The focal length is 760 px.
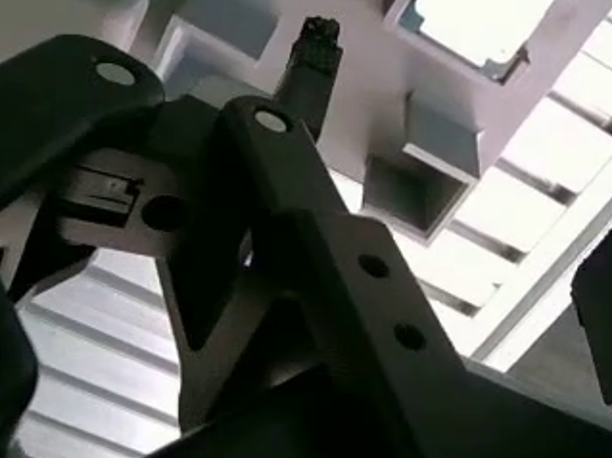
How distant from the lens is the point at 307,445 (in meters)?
0.07

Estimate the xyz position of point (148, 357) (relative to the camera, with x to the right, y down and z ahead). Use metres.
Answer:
(-0.083, 0.069, 0.428)

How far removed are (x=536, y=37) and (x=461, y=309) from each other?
152 mm

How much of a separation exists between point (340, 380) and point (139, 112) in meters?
0.05

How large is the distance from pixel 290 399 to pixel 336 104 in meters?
0.25

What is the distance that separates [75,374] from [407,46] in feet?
0.87

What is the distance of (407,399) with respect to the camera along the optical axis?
0.231 ft

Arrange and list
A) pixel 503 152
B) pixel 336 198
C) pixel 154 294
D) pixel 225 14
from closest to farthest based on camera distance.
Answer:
1. pixel 336 198
2. pixel 225 14
3. pixel 503 152
4. pixel 154 294

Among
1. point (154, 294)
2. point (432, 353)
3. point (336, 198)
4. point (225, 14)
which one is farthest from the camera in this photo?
point (154, 294)

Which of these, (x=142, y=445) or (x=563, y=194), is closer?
(x=563, y=194)

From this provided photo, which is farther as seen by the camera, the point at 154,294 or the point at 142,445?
the point at 142,445

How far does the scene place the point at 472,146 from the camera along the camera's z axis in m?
0.30

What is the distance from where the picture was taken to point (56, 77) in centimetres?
10.0

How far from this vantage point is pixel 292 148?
0.11 m

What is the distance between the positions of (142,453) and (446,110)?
0.29 m

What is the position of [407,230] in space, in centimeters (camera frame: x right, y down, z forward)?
(4.1, 0.1, 30.3)

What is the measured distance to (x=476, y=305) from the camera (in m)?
0.38

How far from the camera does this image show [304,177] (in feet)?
0.33

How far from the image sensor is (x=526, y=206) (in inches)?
13.47

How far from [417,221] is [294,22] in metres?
0.09

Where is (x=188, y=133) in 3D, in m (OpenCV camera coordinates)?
(-0.016, -0.014, 0.110)

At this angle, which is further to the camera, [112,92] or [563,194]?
[563,194]

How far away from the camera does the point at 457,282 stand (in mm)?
372
